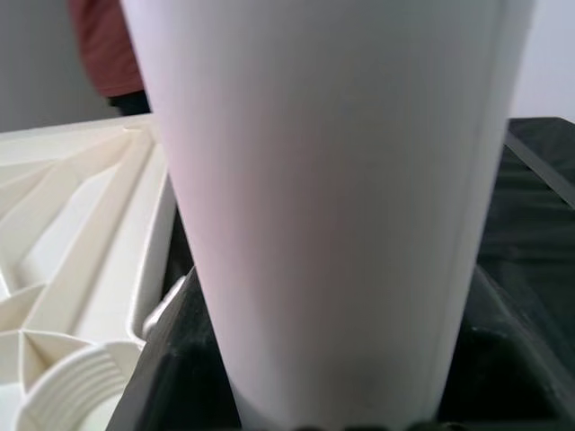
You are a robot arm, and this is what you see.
Find the distance between the socket at (63, 395) and the camera.
(1) 13.1 in
(2) 6.5 in
(3) 53.2 in
(4) 26.4 in
(2) 6.5 in

What's the distance to the spot at pixel (91, 327) from the camera position?
(1) 52.7 in
(2) 15.8 in
(3) 8.6 in
(4) 28.8 in
(3) 8.6 in

What's the range from the camera to the spot at pixel (25, 184)?
(1) 54.3 in
(2) 31.4 in
(3) 18.2 in
(4) 93.8 in
(3) 18.2 in

Let me know the depth of the spot at pixel (321, 245).
(1) 1.9 in
(2) 1.0 in
(3) 0.6 in
(4) 0.3 in
(1) 1.9 in

